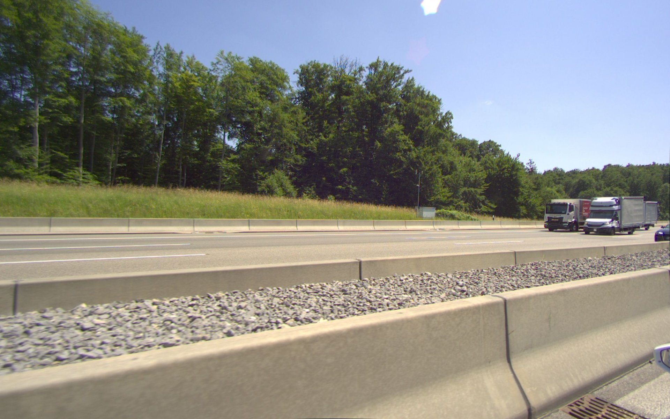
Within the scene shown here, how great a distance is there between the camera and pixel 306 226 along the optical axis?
2553 cm

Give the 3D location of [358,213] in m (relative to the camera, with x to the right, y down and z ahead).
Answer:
(2.06, 0.19, 33.64)

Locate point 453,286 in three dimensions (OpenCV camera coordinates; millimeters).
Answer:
(1368, 844, 4064)

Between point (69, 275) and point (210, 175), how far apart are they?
198ft

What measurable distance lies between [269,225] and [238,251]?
12646 millimetres

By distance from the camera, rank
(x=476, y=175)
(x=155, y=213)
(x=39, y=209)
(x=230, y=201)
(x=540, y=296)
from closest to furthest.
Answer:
(x=540, y=296)
(x=39, y=209)
(x=155, y=213)
(x=230, y=201)
(x=476, y=175)

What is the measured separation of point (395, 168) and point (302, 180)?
49.9 ft

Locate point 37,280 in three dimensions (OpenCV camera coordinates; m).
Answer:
(-5.66, 1.24, 6.48)

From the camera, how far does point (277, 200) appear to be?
31233mm

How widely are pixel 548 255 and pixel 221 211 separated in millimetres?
24024

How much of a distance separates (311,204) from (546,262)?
27456 mm

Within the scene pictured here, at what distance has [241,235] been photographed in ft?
57.3

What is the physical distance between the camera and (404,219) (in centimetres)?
3069

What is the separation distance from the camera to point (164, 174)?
62.9 meters

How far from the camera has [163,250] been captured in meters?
11.3

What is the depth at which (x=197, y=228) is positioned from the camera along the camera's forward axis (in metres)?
21.6

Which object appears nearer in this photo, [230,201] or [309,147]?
[230,201]

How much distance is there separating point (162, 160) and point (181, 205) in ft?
138

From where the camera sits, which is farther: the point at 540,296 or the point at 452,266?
the point at 452,266

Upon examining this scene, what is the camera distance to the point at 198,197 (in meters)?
27.7

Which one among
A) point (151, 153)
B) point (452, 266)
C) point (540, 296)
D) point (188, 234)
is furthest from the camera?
point (151, 153)

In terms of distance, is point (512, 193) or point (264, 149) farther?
point (512, 193)

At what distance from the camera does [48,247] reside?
11.4m
